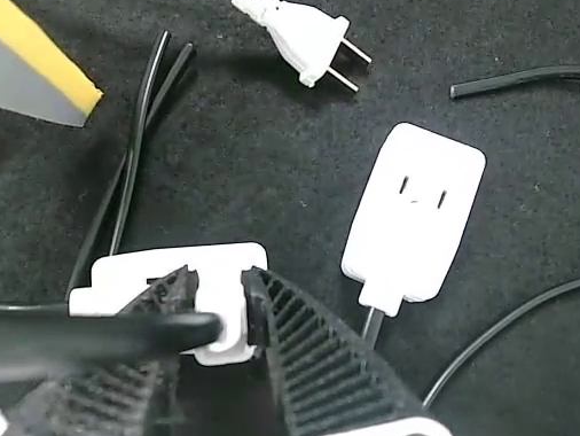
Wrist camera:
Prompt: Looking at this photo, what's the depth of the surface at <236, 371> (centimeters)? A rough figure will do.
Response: 15 centimeters

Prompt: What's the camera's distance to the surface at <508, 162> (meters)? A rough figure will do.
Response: 0.18 meters

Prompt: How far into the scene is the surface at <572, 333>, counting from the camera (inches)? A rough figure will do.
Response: 7 inches

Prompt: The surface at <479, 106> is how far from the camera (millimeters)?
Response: 188 millimeters

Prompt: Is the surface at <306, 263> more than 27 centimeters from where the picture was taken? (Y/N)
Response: N

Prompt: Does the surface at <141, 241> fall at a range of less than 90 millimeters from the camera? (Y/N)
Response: N

